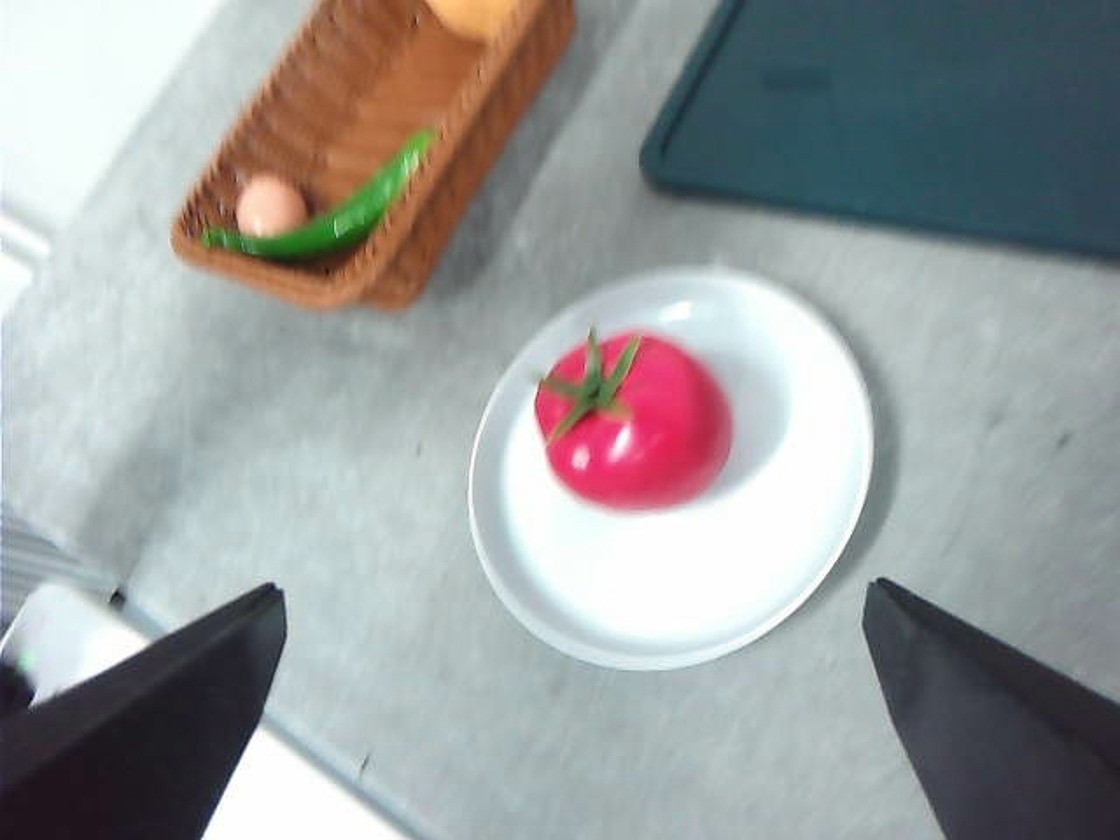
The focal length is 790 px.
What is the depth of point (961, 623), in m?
0.105
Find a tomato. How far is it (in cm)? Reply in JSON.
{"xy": [632, 412], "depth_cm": 30.7}
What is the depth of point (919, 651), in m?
0.104
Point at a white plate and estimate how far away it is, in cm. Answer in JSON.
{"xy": [671, 587], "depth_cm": 33.6}
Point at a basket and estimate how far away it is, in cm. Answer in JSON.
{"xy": [371, 70], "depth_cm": 57.8}
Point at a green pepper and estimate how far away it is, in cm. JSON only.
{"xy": [340, 228], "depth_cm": 48.4}
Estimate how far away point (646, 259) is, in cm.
41.6
